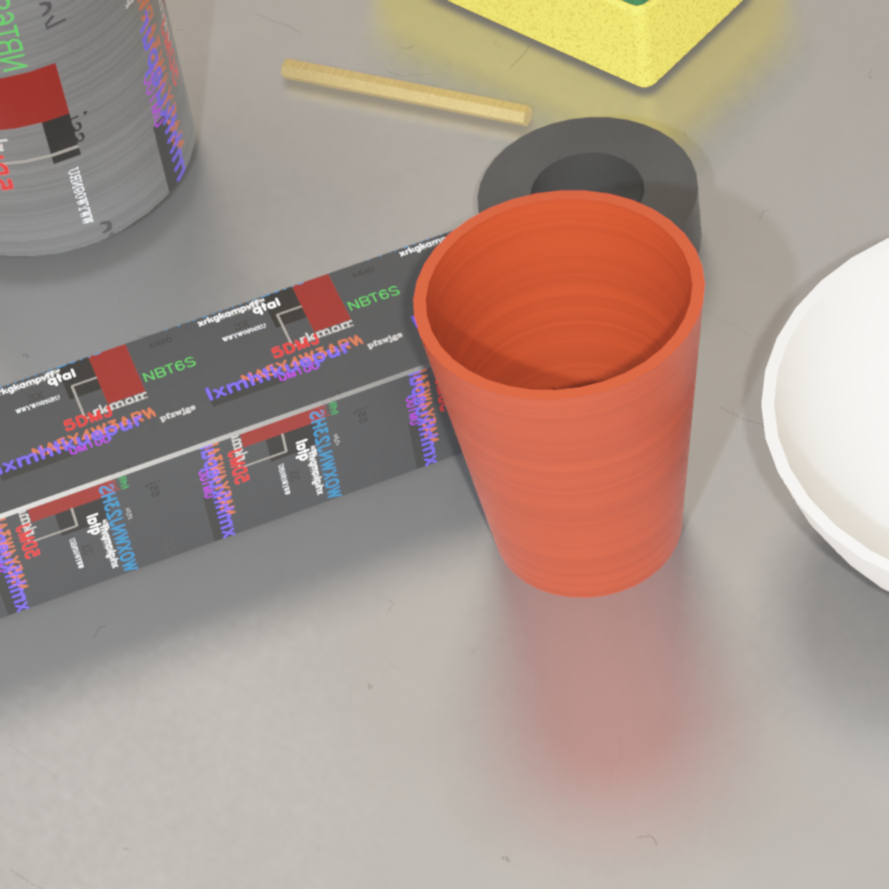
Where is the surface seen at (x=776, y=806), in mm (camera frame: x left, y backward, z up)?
(-80, -742, -87)

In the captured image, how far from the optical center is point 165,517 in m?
0.805

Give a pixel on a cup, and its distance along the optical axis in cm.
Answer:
(564,325), 79.1 cm

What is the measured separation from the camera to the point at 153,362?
813 mm

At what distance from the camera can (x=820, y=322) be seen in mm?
793

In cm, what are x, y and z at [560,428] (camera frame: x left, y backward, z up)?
(-2.7, -73.0, 0.4)

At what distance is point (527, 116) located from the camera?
0.911 m

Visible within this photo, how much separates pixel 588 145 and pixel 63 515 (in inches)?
7.59

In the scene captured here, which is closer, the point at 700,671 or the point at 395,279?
the point at 700,671

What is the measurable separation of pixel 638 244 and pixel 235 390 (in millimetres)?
115

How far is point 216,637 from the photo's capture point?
2.615ft

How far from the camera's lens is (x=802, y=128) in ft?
2.949

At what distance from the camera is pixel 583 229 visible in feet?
2.528

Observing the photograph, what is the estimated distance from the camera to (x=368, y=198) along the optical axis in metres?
0.901

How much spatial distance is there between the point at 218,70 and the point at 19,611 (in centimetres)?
21.4

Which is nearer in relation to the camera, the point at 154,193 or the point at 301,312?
the point at 301,312

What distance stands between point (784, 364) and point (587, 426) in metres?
0.074
